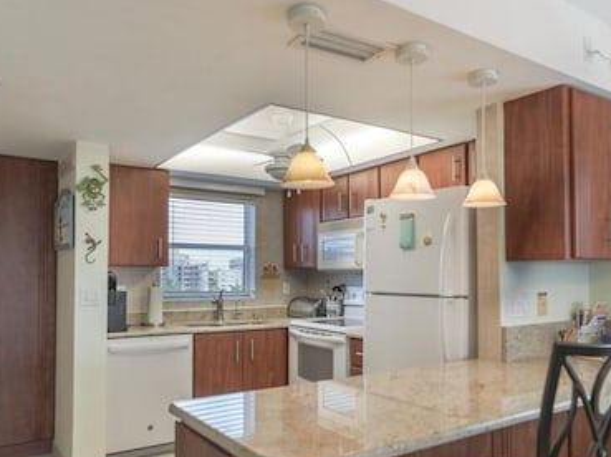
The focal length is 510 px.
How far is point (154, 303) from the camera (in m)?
4.309
